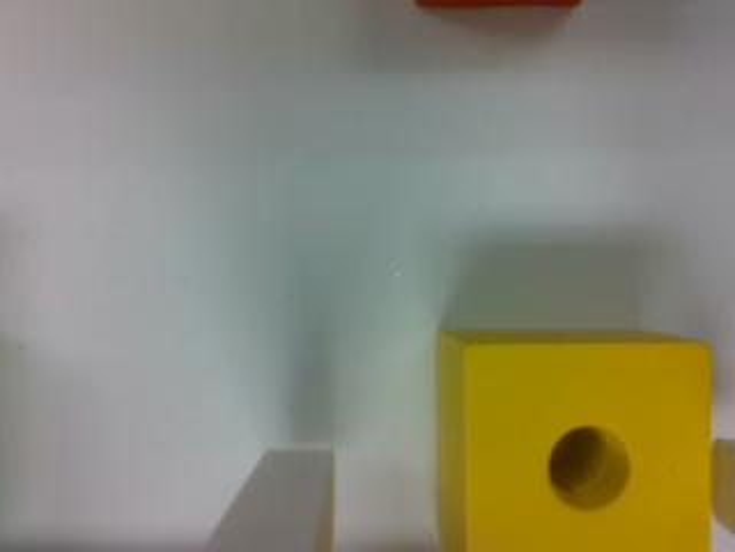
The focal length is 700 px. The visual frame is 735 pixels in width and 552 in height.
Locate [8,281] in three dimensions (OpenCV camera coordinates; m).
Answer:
(-0.081, 0.002, 0.160)

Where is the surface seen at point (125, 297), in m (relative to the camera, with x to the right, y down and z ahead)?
(-0.056, 0.005, 0.162)

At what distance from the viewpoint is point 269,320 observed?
16.5 cm

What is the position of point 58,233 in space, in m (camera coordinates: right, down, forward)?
(-0.070, -0.009, 0.161)

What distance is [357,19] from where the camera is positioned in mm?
167

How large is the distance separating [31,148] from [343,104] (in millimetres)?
72

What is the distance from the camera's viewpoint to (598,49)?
172 mm

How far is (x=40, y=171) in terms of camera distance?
0.16m

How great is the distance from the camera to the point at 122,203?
0.16 m

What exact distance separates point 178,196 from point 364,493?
0.08m

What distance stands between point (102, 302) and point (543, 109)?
0.11 m

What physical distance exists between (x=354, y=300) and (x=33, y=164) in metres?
0.08

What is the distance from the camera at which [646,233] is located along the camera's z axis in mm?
173

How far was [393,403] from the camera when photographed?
0.550 ft

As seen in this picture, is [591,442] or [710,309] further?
[710,309]

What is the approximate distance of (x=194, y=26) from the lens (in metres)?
0.16

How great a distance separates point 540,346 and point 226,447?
0.250 feet

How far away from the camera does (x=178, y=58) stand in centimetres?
16.3

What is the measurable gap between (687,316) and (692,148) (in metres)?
0.04
